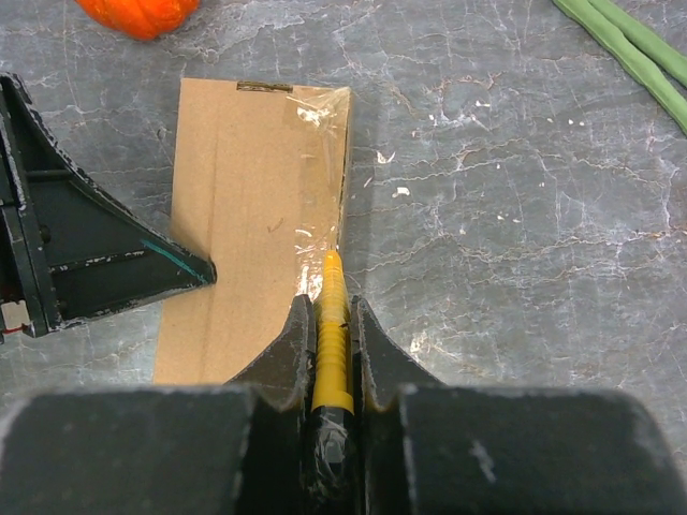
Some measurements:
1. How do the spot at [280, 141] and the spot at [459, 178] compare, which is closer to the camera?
spot at [280, 141]
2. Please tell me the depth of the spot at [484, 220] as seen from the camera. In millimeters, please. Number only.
267
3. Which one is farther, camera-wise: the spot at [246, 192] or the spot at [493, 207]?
spot at [493, 207]
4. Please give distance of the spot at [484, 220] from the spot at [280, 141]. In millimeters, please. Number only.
137
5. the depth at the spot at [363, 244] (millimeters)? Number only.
268
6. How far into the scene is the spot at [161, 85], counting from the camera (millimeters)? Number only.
273
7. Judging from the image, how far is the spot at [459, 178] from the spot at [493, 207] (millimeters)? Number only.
28
